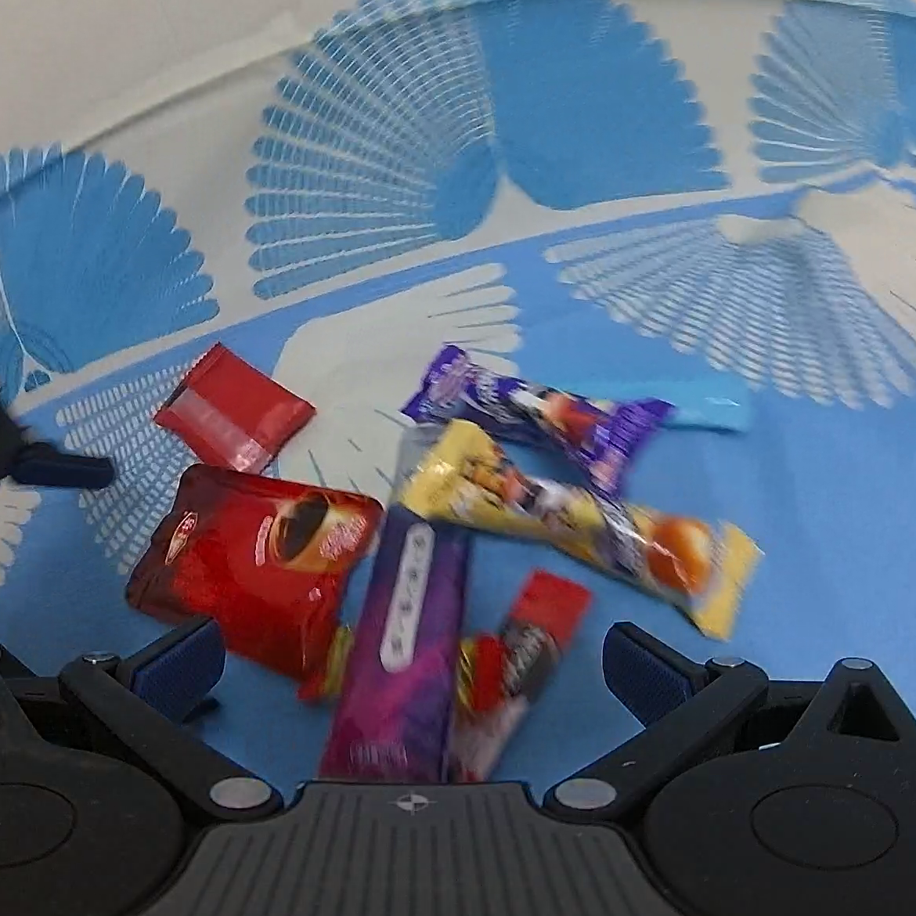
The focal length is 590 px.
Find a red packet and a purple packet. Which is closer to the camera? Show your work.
Red packet: at (235, 418), depth ≈ 27.6 cm
Purple packet: at (396, 705), depth ≈ 16.5 cm
Compare the depths: 16.5 < 27.6
Answer: purple packet
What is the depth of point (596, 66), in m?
0.242
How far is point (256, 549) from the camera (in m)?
0.234
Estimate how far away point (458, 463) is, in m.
0.204
